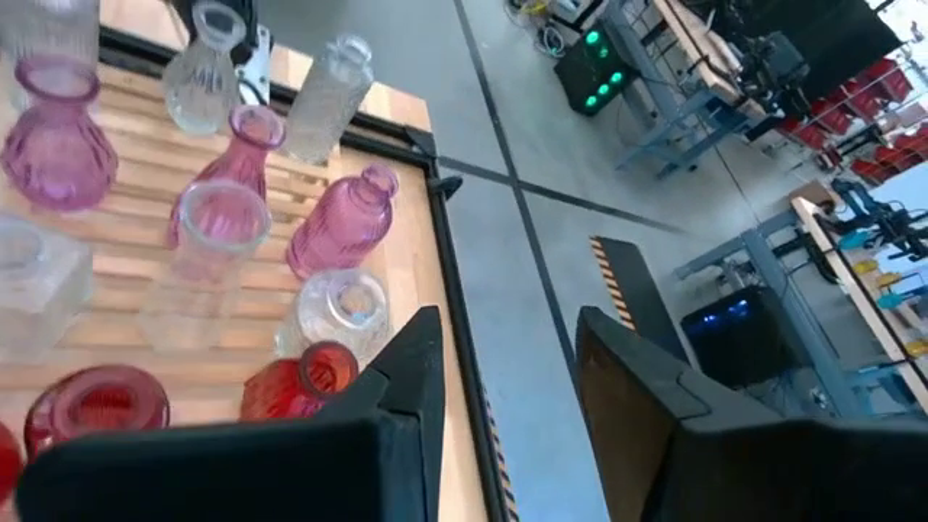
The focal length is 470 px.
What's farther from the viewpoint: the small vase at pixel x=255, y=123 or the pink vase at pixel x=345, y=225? the pink vase
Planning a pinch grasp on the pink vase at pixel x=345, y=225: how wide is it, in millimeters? about 56 mm
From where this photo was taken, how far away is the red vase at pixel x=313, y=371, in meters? about 0.305 m
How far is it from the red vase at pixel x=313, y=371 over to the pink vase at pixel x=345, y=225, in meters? about 0.123 m
